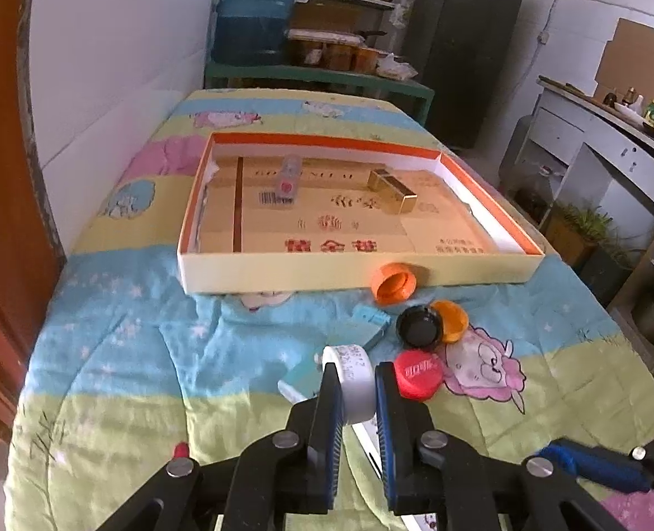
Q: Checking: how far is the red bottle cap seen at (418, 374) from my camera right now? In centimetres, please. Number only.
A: 17.9
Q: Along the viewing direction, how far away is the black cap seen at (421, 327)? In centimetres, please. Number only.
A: 20.5
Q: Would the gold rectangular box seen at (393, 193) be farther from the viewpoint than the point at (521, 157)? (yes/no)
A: No
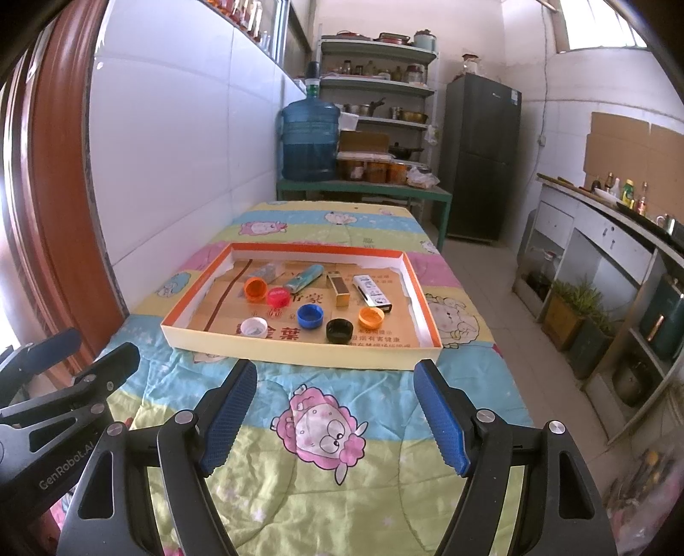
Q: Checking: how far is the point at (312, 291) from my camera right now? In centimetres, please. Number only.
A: 35.7
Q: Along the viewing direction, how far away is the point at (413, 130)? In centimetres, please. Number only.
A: 197.3
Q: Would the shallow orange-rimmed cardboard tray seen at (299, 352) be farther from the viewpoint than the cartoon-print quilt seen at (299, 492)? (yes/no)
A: Yes
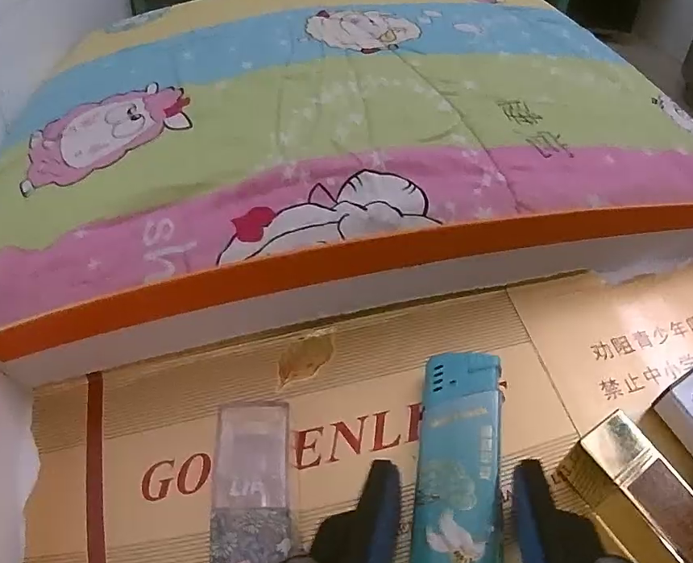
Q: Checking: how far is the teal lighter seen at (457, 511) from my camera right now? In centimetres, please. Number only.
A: 10.6
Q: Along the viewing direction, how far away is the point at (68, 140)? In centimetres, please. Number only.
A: 27.0
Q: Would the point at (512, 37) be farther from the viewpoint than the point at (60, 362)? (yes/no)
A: Yes
